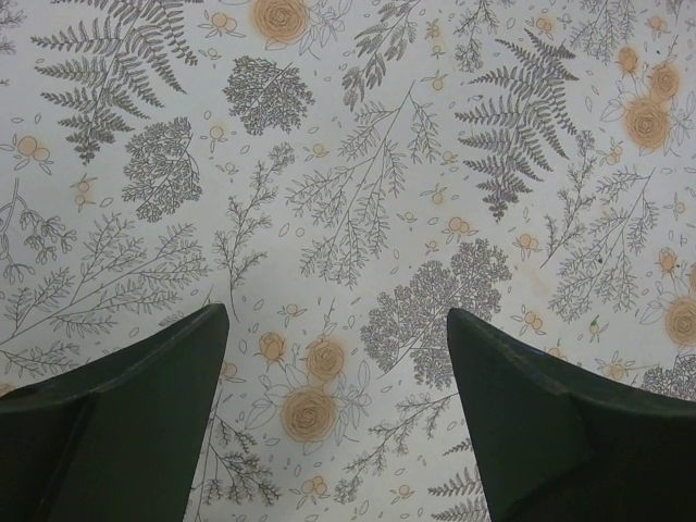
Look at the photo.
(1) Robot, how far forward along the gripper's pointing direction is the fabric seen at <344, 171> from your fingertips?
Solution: Estimated 6.7 inches.
